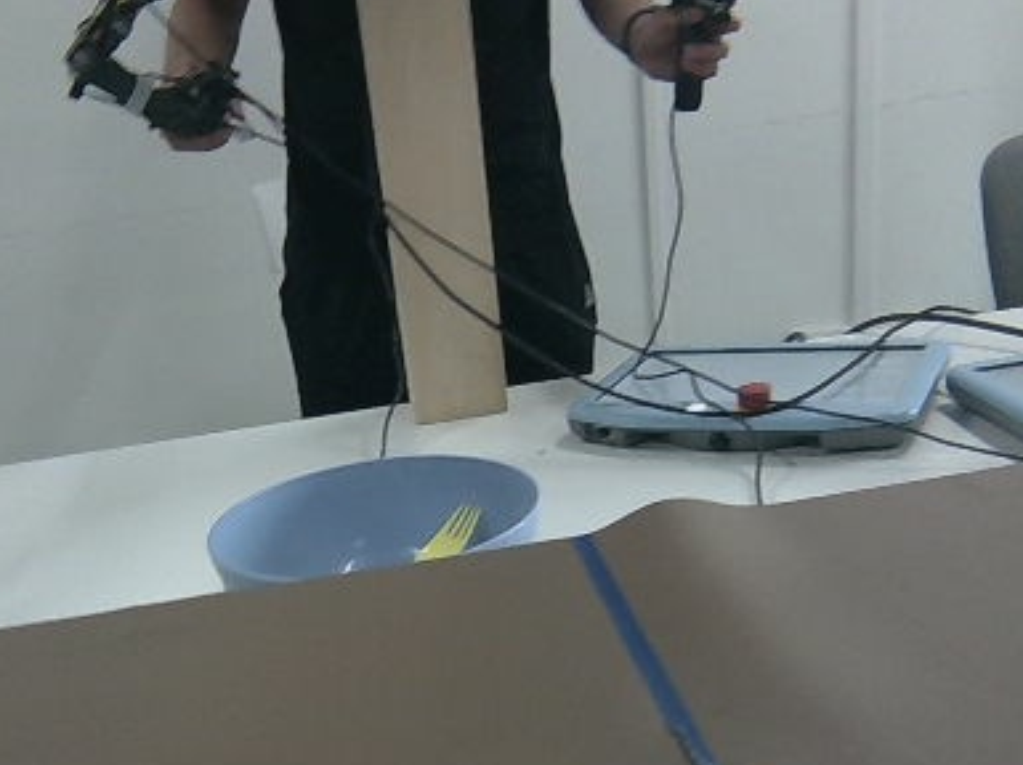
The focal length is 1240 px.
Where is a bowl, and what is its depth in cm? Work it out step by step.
Pixel: (362, 516)
Edge pixels: (207, 540), (535, 490)
Apparent size = √((535 - 207)² + (540 - 490)²) = 332 px
True size ≈ 19.7 cm
Depth = focal length · true size / apparent size = 1240 · 19.7 / 332 = 73.6 cm
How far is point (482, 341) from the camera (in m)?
1.181
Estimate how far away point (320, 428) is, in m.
1.238
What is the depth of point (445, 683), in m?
0.508
